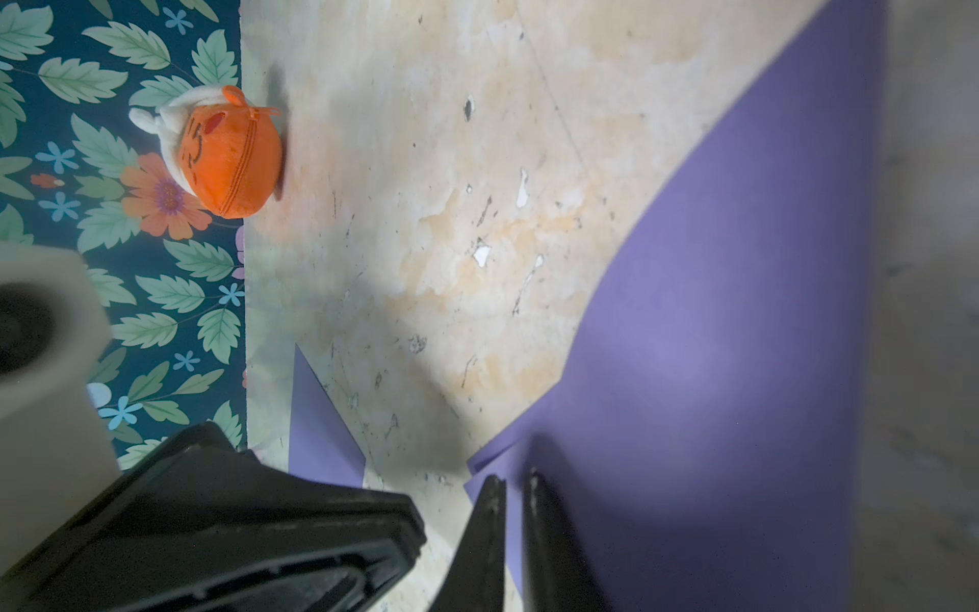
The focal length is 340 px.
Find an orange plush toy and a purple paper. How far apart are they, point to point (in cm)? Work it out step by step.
Orange plush toy: at (219, 136), depth ≈ 23.3 cm
Purple paper: at (688, 438), depth ≈ 6.2 cm
Gap in the image plane ≈ 26.1 cm
Depth gap = 23.3 - 6.2 = 17.1 cm
Straight-line distance = √(gap in the image plane² + depth gap²) = √(26.1² + 17.1²) = 31.2 cm
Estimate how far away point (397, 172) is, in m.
0.14
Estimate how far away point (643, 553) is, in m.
0.07
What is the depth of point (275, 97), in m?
0.27
